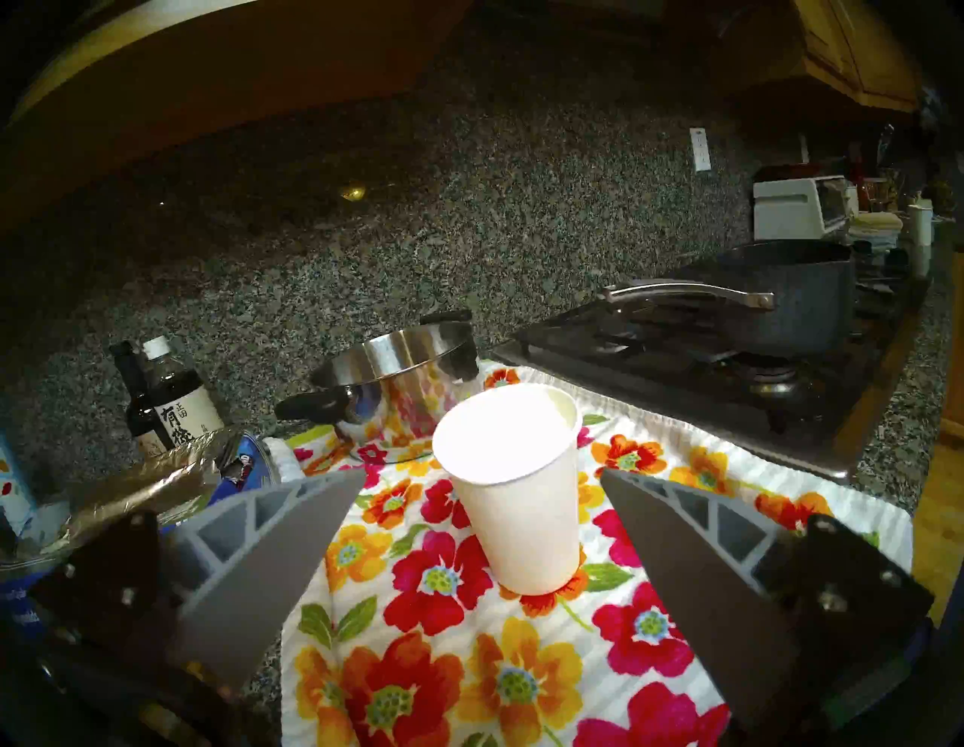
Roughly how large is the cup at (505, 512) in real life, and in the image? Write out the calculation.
Real span: about 12.4 cm
Endpoints: (505, 586), (507, 385)
Span in pixels = sqrt((507 - 505)^2 + (586 - 385)^2) = 201 px
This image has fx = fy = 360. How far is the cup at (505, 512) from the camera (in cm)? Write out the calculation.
Depth = focal length * real span / span in pixels = 360 * 12.4 / 201 = 22.2 cm
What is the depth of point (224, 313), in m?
0.496
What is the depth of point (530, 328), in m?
0.642
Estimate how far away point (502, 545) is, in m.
0.190
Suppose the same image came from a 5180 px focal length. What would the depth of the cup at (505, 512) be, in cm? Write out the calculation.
Depth = focal length * real span / span in pixels = 5180 * 12.4 / 201 = 319.6 cm
